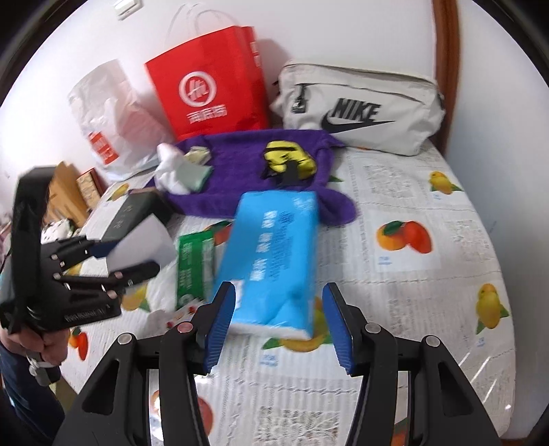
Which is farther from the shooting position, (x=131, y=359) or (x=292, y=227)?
(x=292, y=227)

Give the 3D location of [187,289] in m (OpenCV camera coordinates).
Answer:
(-0.114, 0.070, 0.240)

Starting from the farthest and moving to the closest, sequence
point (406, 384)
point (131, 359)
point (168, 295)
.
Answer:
point (168, 295), point (406, 384), point (131, 359)

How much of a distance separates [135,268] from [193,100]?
0.389 m

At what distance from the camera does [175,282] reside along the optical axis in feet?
0.835

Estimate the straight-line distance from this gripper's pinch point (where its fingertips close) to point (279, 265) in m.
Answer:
0.053

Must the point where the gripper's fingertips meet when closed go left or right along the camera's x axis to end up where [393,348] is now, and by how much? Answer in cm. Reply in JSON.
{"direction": "right", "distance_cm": 3.9}

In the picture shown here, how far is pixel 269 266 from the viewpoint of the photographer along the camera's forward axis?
183mm

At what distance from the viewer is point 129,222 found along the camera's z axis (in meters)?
0.254

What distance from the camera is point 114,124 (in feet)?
1.047

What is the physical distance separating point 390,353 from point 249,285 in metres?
0.134

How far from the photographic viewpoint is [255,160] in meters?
0.388

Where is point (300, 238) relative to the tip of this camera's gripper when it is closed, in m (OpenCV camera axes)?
(0.019, -0.031, 0.067)

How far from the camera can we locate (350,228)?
265mm

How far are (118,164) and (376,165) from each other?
23.26 inches

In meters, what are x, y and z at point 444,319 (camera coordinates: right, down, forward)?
(0.186, 0.096, 0.168)

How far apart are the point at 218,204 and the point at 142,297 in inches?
6.96

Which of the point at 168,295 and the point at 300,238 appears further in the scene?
the point at 168,295

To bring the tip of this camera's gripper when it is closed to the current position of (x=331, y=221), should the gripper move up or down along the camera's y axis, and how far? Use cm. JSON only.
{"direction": "up", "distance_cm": 5.2}

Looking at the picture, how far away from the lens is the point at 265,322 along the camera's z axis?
156 mm

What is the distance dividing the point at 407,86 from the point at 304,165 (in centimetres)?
27.5

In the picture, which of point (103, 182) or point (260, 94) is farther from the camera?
point (103, 182)

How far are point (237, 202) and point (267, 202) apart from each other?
0.066m

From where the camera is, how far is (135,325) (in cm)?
21.9

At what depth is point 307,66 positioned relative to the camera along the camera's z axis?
31.5cm

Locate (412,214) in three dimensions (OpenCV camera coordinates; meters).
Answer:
(0.193, -0.028, 0.263)

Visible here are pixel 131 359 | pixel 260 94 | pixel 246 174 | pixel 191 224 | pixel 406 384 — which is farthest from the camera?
pixel 260 94
